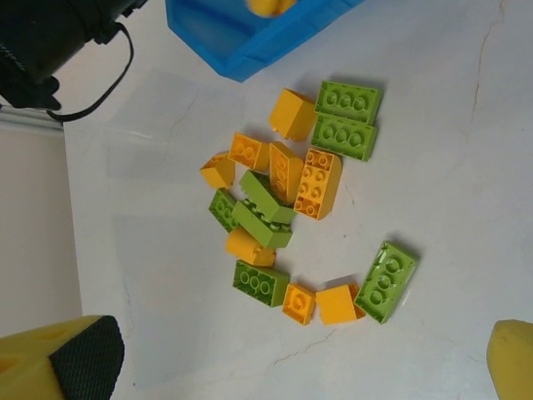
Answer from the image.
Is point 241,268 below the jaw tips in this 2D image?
no

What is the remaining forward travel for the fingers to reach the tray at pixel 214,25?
37.8 cm

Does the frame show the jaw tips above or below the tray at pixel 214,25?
below

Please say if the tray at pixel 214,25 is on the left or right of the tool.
left

